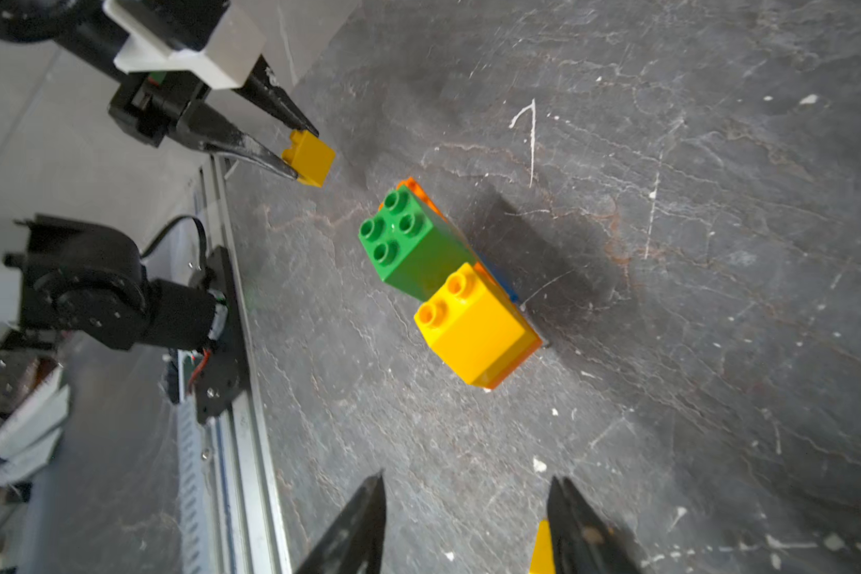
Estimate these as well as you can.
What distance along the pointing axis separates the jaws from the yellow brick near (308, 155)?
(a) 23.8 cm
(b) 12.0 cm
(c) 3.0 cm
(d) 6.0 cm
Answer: (a) 23.8 cm
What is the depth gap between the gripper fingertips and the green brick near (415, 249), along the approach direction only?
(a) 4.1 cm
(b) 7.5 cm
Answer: (b) 7.5 cm
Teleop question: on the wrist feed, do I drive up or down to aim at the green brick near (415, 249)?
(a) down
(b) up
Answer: (b) up
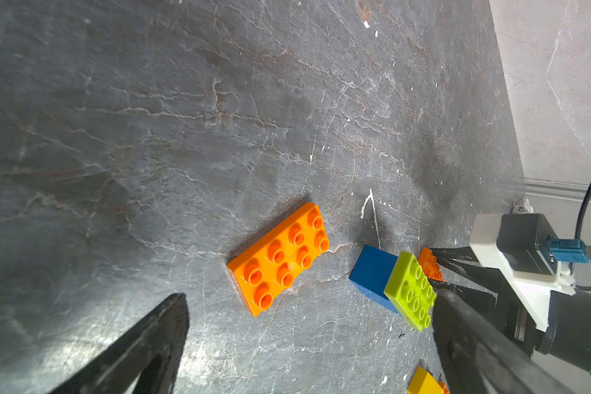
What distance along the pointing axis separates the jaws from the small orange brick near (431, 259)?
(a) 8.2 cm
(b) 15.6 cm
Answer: (b) 15.6 cm
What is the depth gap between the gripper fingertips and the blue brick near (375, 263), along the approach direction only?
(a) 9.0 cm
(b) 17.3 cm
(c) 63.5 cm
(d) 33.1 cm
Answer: (a) 9.0 cm
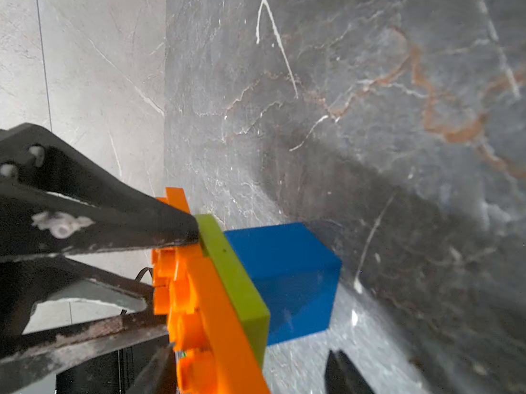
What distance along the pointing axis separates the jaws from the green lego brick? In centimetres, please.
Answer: 1.1 cm.
